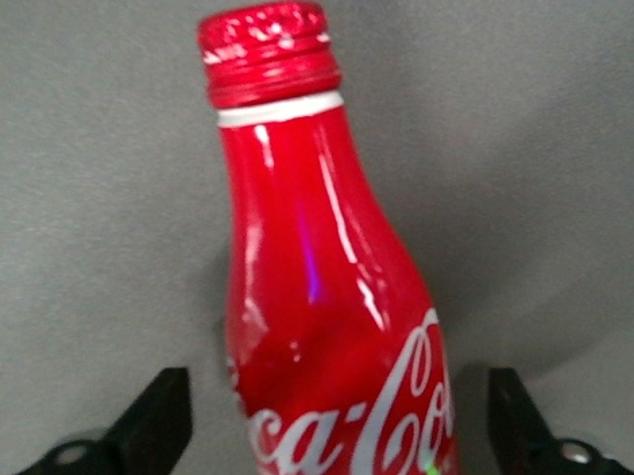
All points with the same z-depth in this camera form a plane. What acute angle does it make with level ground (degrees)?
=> 18 degrees
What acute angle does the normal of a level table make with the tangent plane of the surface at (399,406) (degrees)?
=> 66 degrees
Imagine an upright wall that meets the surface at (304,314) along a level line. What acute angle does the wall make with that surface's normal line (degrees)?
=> 16 degrees
